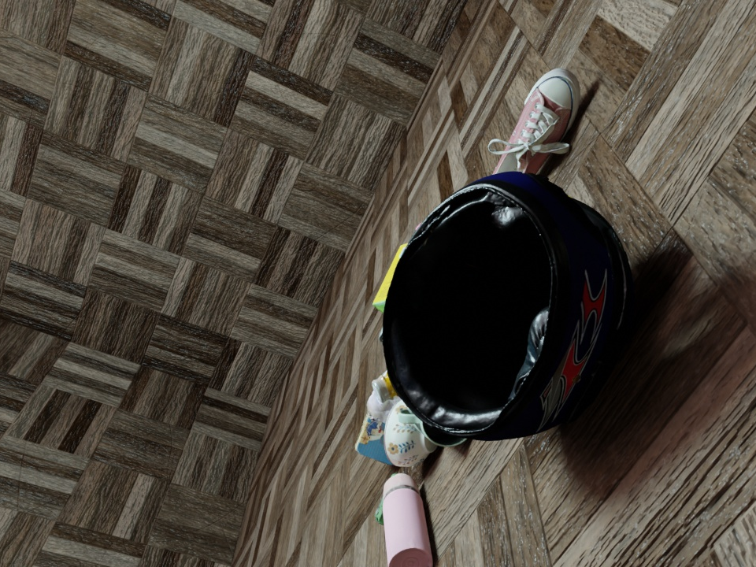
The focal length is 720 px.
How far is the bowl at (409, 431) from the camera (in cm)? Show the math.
Opposite edges: (391, 408), (424, 459)
True span ≈ 10.3 cm
Span in pixels = √((424 − 391)² + (459 − 408)²) = 61 px
Distance from the camera = focal length × true span / span in pixels = 720 × 10.3 / 61 = 121.6 cm
